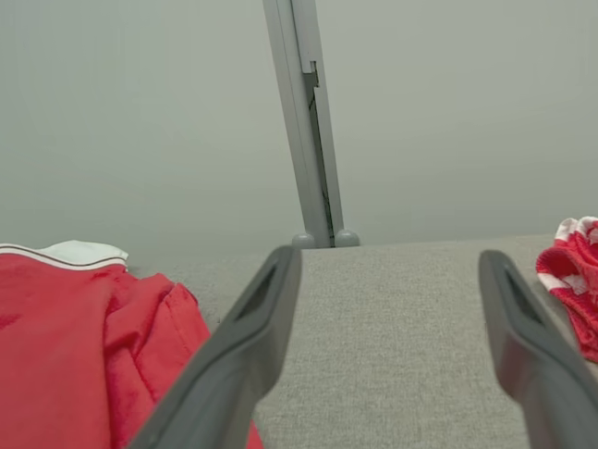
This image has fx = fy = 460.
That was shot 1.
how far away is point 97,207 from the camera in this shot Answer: roughly 81 centimeters
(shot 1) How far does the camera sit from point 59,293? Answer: roughly 41 centimeters
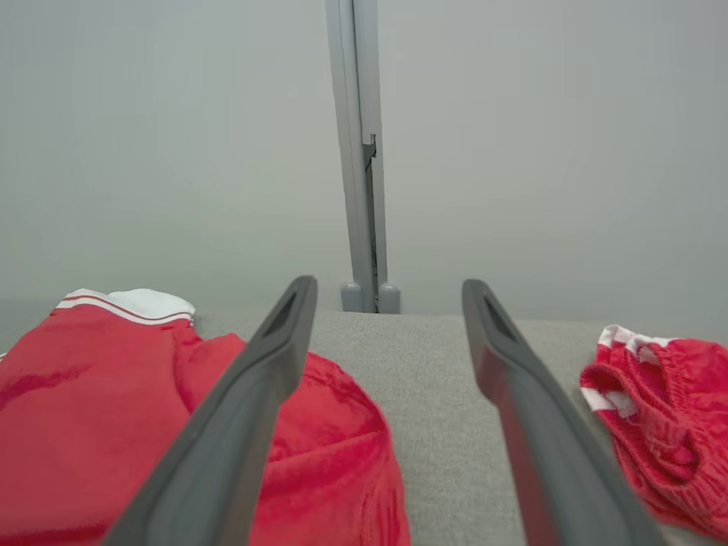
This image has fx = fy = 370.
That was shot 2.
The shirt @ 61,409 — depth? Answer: roughly 28 centimeters
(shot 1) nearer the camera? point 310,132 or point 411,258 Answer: point 411,258
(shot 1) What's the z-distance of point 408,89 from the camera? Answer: roughly 62 centimeters
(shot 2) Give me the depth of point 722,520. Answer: roughly 16 centimeters
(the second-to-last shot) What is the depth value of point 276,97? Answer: roughly 67 centimeters
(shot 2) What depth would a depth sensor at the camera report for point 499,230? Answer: roughly 59 centimeters
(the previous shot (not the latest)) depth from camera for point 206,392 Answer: roughly 7 centimeters
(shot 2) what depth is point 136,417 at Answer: roughly 27 centimeters
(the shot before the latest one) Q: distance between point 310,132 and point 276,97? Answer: roughly 7 centimeters
